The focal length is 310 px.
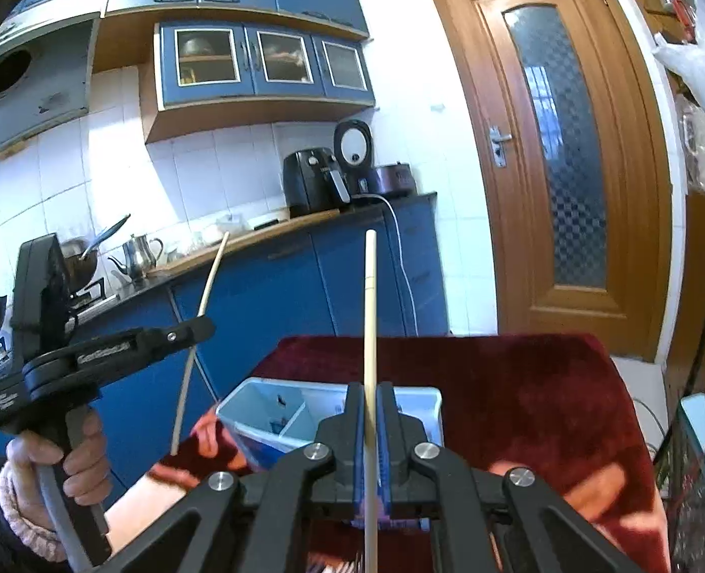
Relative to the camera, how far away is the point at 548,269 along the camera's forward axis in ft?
3.846

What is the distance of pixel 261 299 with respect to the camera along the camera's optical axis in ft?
2.778

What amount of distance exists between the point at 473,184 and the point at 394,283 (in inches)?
23.56

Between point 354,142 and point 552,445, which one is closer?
point 552,445

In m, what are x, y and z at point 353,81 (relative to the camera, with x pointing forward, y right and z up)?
(1.316, -0.009, 1.040)

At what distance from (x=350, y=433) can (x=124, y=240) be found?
123.6cm

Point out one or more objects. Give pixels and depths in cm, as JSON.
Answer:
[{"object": "chopstick", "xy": [370, 316], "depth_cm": 13.5}]

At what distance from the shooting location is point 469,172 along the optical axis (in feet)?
4.244

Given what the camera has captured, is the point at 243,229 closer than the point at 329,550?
No

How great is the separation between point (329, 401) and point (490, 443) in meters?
0.169

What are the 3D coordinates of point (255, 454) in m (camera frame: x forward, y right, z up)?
(0.217, -0.081, -0.134)

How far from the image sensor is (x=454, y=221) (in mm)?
1440

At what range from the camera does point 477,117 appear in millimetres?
1136

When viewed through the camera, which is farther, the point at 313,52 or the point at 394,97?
the point at 394,97

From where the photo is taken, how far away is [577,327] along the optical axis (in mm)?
1123

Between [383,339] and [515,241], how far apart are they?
40.11 inches

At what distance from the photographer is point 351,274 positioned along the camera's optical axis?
1.098 m

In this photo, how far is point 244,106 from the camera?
1.021 m
